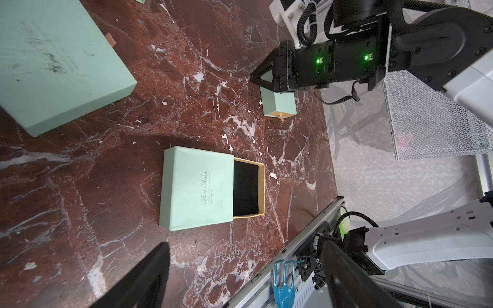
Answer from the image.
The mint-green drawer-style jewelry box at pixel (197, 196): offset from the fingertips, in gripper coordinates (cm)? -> Left: 6.0 cm / down: 5.5 cm / forward: 10.7 cm.
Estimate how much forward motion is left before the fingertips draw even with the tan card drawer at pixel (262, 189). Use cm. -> Approx. 19.4 cm.
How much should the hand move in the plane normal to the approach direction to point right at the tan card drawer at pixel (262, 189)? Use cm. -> Right: 3.2 cm / down: 11.1 cm.
